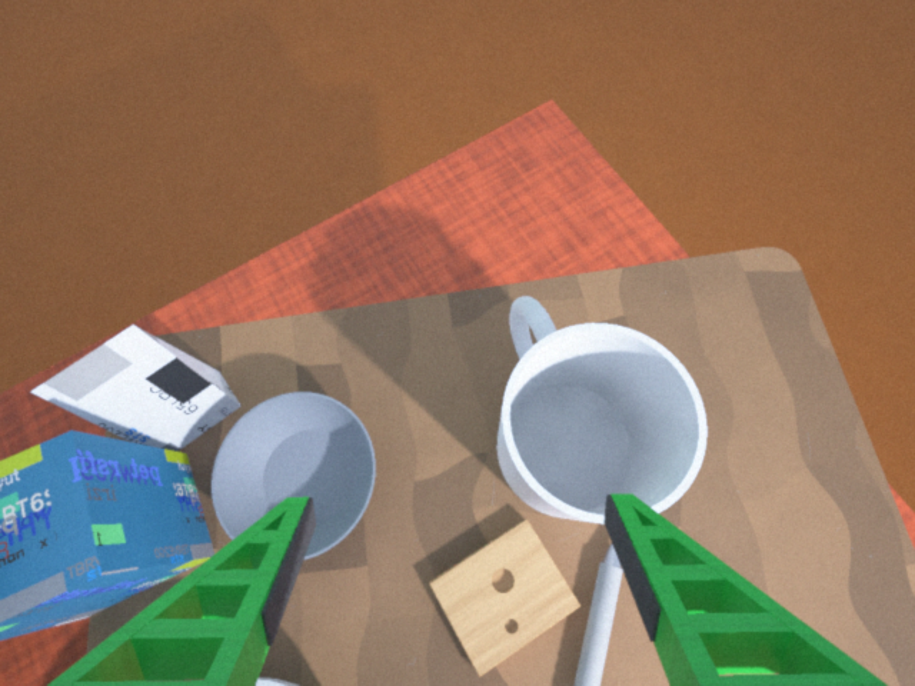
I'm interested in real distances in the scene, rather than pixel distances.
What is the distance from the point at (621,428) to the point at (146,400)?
Around 0.261 m.
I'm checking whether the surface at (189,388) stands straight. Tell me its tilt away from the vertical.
Around 18 degrees.
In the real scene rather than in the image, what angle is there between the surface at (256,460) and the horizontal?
Around 53 degrees.
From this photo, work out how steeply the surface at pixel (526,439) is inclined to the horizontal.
Around 0 degrees.
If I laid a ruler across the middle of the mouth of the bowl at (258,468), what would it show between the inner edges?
Around 0.084 m.
